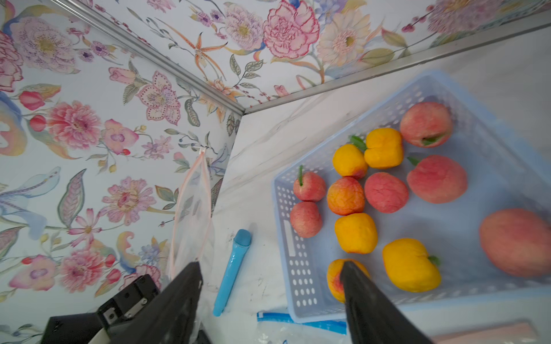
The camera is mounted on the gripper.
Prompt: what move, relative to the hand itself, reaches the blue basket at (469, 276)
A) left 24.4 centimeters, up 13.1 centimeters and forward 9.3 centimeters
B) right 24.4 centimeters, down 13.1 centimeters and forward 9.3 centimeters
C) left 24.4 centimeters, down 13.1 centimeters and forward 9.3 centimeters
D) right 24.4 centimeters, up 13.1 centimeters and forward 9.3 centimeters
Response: B

